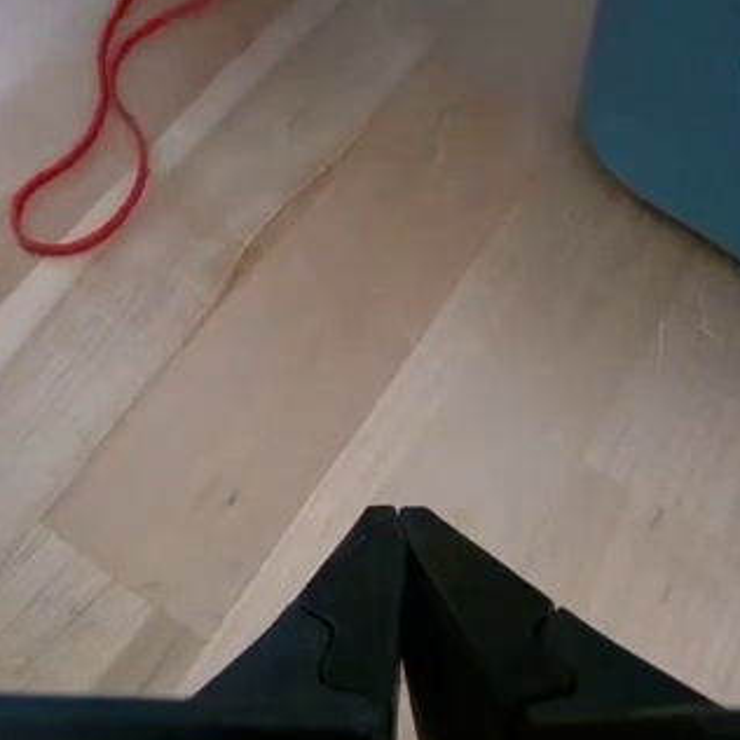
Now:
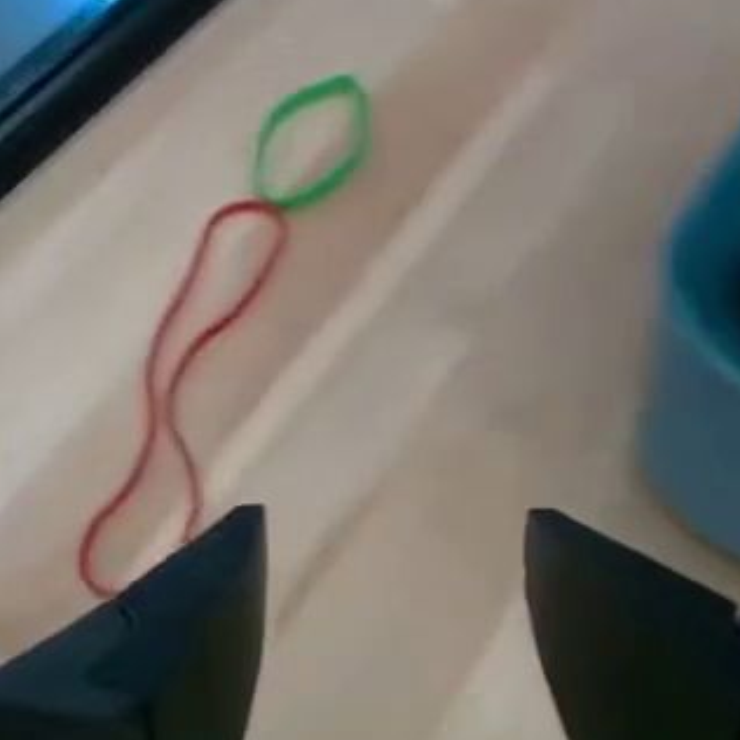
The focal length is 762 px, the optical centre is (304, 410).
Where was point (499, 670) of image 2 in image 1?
[457, 327]
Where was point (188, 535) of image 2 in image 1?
[133, 202]
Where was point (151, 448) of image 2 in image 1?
[103, 116]
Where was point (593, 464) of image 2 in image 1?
[558, 150]
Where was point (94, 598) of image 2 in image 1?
[32, 256]
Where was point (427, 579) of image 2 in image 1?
[386, 246]
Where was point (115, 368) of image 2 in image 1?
[54, 41]
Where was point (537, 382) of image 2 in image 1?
[505, 74]
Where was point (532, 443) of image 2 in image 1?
[498, 129]
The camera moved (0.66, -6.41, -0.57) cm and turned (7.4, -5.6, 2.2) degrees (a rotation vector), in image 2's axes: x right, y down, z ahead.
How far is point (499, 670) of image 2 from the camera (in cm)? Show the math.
In image 1: (457, 327)
Lens distortion: small
With the camera's turn undone = (457, 327) rotated by (-7.4, 5.6, -2.2) degrees = (534, 418)
Parallax in y = 418 - 670 = -252 px
Pixels from centre = 418 - 410 = 8 px
Depth = (focal length × move down - pixels from centre × move ahead) / parallax = (762 × (-6.41) - 8 × (-0.57)) / (-252) = (-4884.42 - (-4.56)) / (-252) = -4879.86 / (-252) = 19.4 cm
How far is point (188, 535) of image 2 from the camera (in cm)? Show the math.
In image 1: (133, 202)
Lens distortion: small
With the camera's turn undone = (133, 202) rotated by (-7.4, 5.6, -2.2) degrees = (208, 312)
Parallax in y = 312 - 535 = -223 px
Pixels from centre = 312 - 410 = -98 px
Depth = (focal length × move down - pixels from centre × move ahead) / parallax = (762 × (-6.41) - (-98) × (-0.57)) / (-223) = (-4884.42 - 55.86) / (-223) = -4940.28 / (-223) = 22.2 cm
